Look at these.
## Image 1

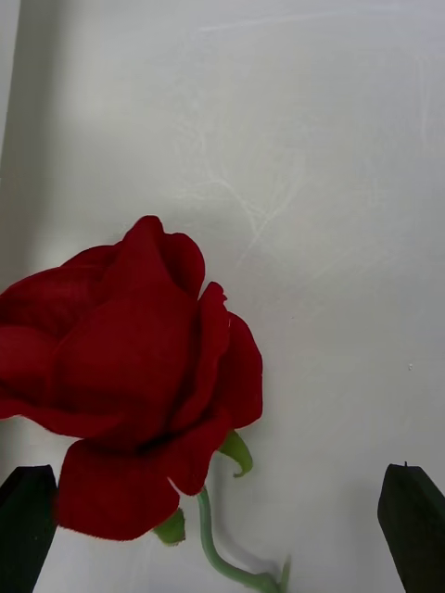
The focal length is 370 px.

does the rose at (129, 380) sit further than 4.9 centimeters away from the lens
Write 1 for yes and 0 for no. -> 1
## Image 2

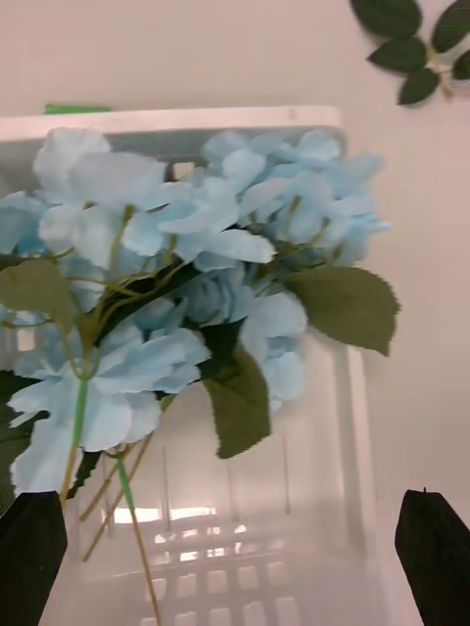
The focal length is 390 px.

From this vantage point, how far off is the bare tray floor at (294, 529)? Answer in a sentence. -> It's 34.6 centimeters away.
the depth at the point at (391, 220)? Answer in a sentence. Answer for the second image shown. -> The camera is 37.7 centimeters from the point at (391, 220).
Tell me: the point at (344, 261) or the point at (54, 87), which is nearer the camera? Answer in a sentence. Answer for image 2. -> The point at (344, 261) is nearer the lens.
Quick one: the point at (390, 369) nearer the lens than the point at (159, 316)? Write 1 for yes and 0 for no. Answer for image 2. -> 0
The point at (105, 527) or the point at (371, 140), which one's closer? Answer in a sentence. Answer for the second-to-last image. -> The point at (105, 527) is nearer the lens.
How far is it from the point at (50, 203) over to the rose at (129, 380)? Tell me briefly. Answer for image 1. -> About 10.3 centimeters.
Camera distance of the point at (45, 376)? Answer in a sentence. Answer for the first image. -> The point at (45, 376) sits about 8.7 centimeters away.
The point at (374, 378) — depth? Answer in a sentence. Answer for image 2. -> It's about 36.9 centimeters away.
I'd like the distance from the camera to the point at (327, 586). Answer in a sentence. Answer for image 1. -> The camera is 14.0 centimeters from the point at (327, 586).
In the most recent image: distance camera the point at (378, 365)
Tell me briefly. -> Depth: 37.0 centimeters.
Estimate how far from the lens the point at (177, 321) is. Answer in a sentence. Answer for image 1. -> The depth is 10.0 centimeters.
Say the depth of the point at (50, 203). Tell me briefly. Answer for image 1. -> Maybe 15.7 centimeters.
